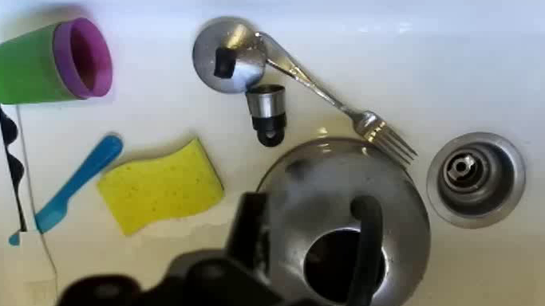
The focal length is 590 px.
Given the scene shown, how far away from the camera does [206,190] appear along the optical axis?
620mm

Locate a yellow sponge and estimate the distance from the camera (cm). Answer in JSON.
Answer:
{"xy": [163, 186], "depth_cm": 62.1}

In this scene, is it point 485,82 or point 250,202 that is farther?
point 485,82

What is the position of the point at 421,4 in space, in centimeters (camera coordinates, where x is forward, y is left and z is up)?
(57.8, -15.0, 14.9)

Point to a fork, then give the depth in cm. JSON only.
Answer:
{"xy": [323, 92], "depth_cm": 60.5}

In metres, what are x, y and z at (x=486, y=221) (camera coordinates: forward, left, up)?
(0.648, -0.243, -0.078)

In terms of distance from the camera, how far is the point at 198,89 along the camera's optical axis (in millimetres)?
606

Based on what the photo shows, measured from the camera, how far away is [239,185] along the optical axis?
630 mm

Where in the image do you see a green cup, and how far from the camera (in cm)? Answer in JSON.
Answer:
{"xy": [24, 68], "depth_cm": 54.3}

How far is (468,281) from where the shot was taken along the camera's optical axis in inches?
26.32

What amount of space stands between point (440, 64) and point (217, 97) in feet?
0.767

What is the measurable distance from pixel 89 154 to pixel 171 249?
0.132 m

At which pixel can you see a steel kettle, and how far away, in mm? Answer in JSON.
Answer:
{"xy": [311, 183], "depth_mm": 561}

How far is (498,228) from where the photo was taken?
65.2 cm

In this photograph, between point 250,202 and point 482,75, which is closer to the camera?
point 250,202

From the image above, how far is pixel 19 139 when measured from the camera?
0.625 meters

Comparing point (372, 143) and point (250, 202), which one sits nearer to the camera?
point (250, 202)

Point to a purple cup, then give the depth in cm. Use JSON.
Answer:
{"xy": [78, 59], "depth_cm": 56.9}

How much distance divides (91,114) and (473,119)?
402 mm

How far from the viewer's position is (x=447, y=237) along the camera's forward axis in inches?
25.85

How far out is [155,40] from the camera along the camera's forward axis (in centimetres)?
59.5

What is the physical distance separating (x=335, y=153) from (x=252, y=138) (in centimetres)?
9.2
